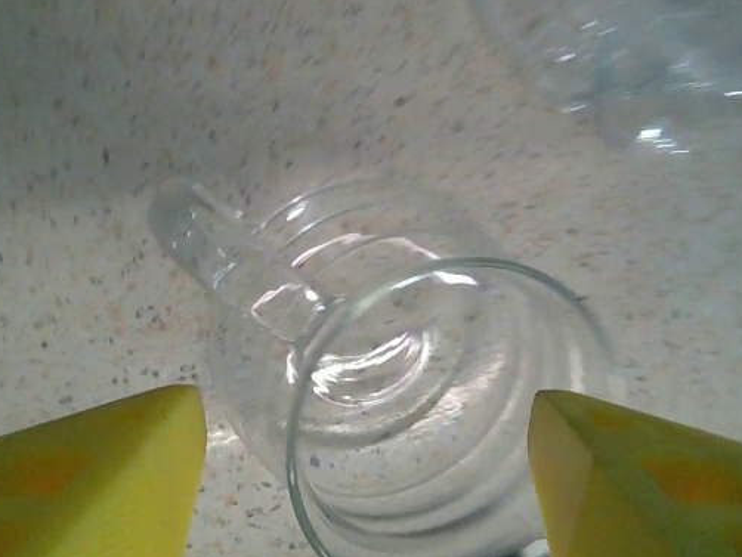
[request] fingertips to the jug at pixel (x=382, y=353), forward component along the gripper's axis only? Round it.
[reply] The jug at pixel (x=382, y=353): 4 inches.
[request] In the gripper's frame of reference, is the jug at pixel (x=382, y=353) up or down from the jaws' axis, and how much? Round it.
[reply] You'd move 3 inches down.
